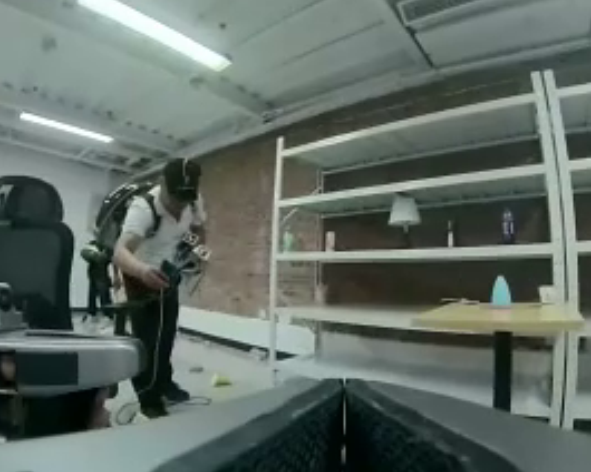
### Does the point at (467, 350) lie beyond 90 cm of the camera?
yep

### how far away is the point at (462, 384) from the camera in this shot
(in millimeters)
It's 1899 mm away.

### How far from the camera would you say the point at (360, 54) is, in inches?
Roughly 110.7 in.

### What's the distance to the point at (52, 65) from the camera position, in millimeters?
Its depth is about 3018 mm.

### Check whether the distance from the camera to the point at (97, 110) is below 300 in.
yep

